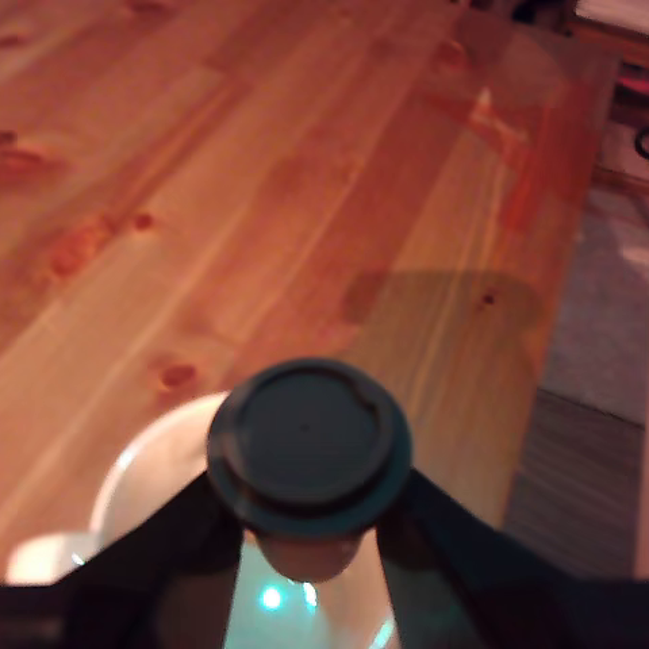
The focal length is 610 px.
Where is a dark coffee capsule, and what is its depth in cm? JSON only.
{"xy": [307, 448], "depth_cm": 10.2}
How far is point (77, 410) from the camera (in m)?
0.264
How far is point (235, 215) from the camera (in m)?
0.344
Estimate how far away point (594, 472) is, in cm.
107.8
